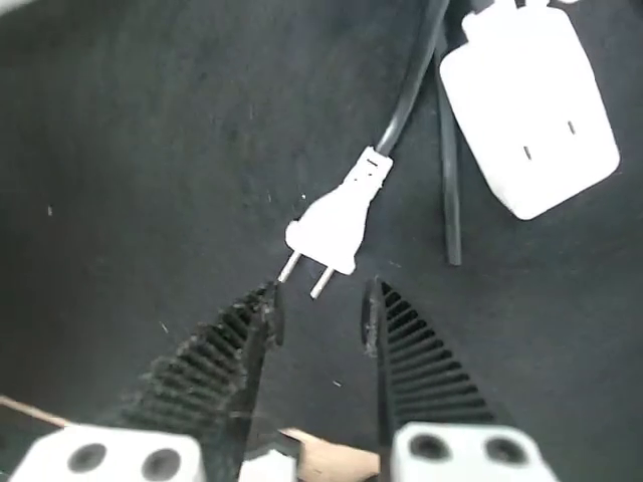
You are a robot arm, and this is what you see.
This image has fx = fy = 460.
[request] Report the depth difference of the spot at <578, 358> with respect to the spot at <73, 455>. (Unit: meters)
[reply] around 0.105 meters
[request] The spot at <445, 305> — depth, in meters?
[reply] around 0.168 meters
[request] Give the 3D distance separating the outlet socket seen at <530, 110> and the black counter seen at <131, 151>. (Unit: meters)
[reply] around 0.116 meters
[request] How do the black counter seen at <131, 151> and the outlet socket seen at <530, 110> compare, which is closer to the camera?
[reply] the outlet socket
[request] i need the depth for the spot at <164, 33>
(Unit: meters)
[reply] around 0.127 meters
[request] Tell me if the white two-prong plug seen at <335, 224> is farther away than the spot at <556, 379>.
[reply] no
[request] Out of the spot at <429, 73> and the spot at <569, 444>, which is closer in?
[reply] the spot at <429, 73>
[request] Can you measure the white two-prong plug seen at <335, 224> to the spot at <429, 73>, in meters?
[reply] around 0.052 meters
